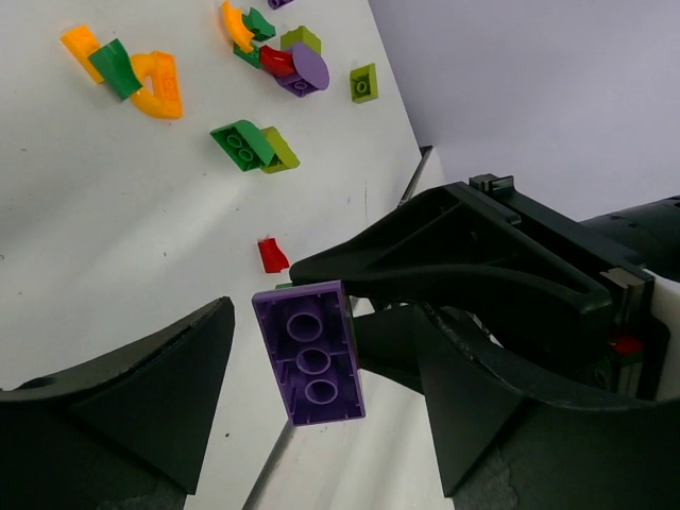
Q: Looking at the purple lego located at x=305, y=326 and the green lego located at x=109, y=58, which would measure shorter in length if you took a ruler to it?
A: The green lego.
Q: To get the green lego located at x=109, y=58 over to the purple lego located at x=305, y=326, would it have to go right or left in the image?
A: Right.
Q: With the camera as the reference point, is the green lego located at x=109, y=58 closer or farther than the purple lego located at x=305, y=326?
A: Farther.
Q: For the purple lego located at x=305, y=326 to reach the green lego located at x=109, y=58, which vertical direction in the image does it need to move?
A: Up.
